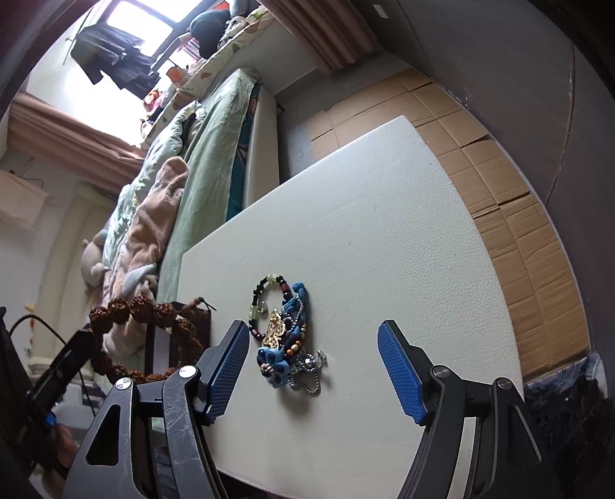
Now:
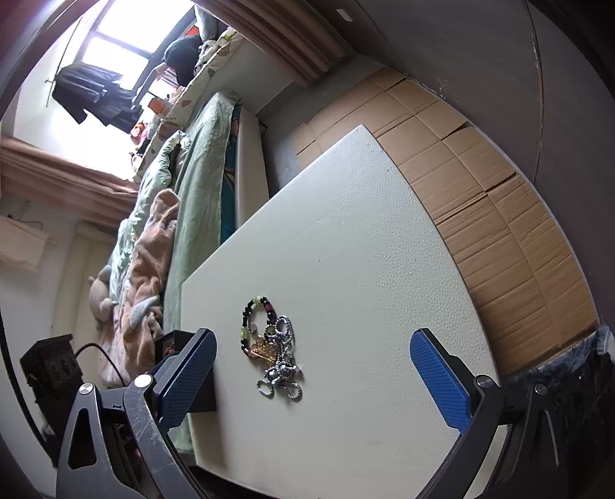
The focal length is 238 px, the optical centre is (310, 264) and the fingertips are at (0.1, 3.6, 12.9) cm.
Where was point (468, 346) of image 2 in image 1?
[500, 345]
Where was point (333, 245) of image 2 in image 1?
[364, 230]
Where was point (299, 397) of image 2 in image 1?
[311, 388]
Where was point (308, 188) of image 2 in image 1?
[337, 171]
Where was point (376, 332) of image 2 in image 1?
[407, 324]
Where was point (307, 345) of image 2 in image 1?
[325, 332]
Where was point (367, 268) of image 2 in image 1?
[402, 257]
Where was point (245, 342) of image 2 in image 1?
[253, 323]
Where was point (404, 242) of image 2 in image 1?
[444, 236]
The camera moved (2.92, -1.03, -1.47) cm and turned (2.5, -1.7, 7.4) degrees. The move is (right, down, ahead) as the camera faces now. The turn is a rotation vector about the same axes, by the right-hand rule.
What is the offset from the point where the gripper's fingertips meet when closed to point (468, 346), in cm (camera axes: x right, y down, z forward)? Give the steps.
In image 1: (500, 345)
Lens distortion: too large to triangulate
Depth ≈ 11.4 cm
Right of the camera ≈ 9.5 cm
Down from the camera ≈ 4.9 cm
Offset = (right, down, depth) − fingertips = (9.5, 4.9, 11.4) − (0.1, 3.6, 12.9) = (9.4, 1.3, -1.5) cm
Is that point where the fingertips would close? no
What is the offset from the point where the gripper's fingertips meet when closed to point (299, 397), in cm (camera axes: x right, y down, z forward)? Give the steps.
In image 1: (311, 388)
Lens distortion: too large to triangulate
Depth ≈ 18.9 cm
Right of the camera ≈ -1.0 cm
Down from the camera ≈ 11.9 cm
Offset = (right, down, depth) − fingertips = (-1.0, 11.9, 18.9) − (0.1, 3.6, 12.9) = (-1.1, 8.3, 6.0) cm
Is that point where the fingertips would close? no
